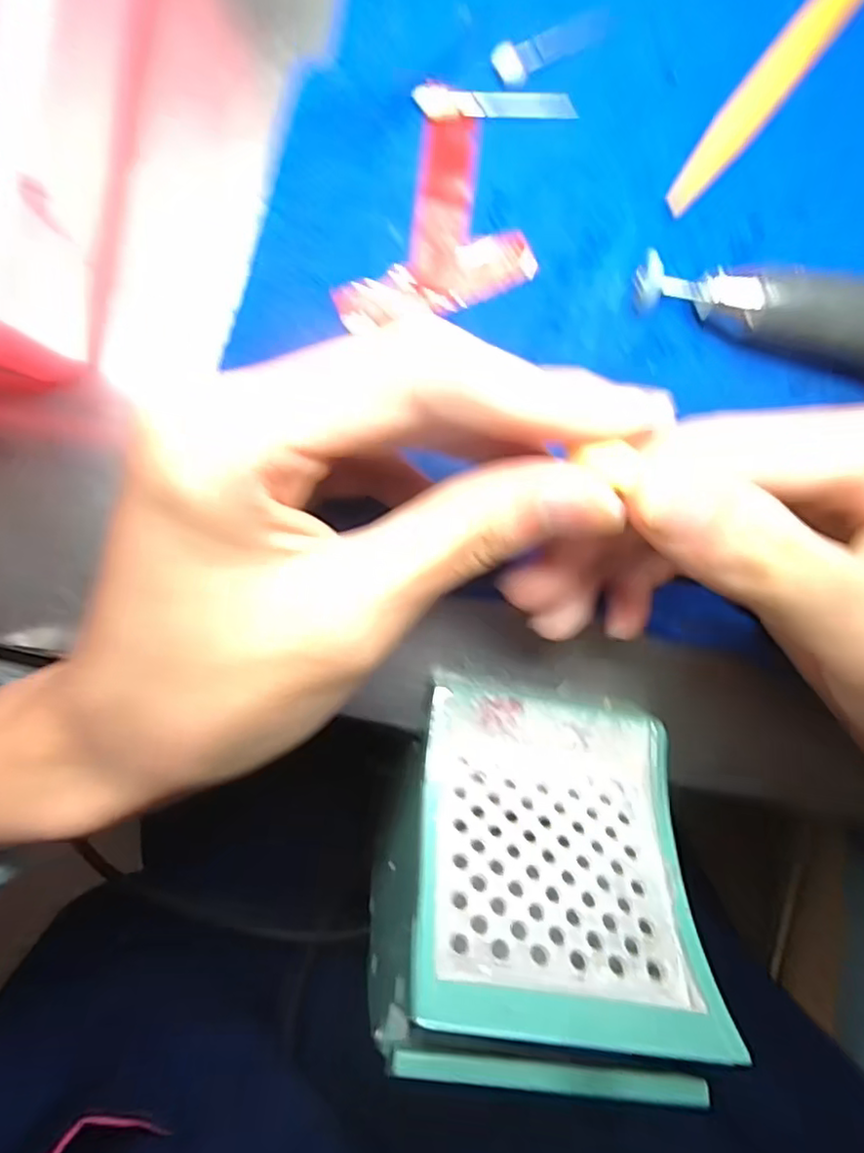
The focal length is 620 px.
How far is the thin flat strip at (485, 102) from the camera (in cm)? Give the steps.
Edge pixels: (412, 101), (570, 101)
Actual size: about 4.6 cm
Apparent size = 570 - 412 = 158 px
Depth = focal length * actual size / apparent size = 620 * 4.6 / 158 = 18.1 cm
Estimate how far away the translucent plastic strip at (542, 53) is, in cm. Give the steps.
Edge pixels: (492, 68), (609, 25)
Actual size: about 3.7 cm
Apparent size = sqrt((609 - 492)^2 + (68 - 25)^2) = 125 px
Depth = focal length * actual size / apparent size = 620 * 3.7 / 125 = 18.4 cm
